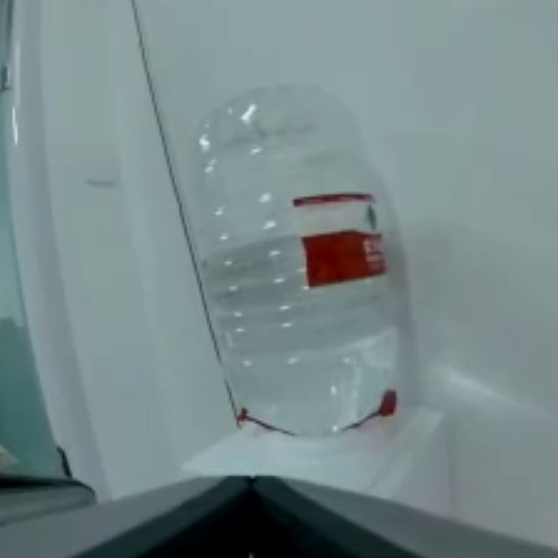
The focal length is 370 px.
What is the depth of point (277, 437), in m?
0.523
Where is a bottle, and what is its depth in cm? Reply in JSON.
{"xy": [307, 270], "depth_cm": 41.4}
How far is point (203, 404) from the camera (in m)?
0.890
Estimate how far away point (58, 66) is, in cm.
89.3
